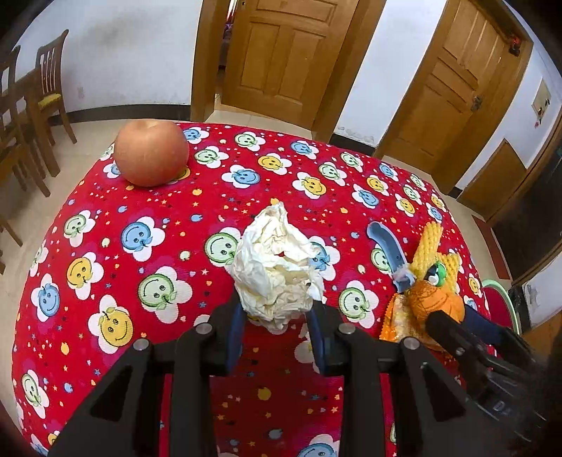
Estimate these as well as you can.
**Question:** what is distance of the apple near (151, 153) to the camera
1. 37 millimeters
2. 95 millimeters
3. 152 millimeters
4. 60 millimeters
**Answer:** 3

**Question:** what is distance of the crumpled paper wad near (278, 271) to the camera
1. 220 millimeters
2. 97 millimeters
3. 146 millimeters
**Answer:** 2

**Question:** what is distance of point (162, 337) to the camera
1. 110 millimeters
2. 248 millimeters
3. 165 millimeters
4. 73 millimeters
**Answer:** 1

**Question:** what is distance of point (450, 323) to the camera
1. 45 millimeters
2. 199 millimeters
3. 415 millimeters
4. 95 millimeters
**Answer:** 4

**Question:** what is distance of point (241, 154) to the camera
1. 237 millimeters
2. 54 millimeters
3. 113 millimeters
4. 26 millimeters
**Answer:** 1

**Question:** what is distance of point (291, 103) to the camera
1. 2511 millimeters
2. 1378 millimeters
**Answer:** 2

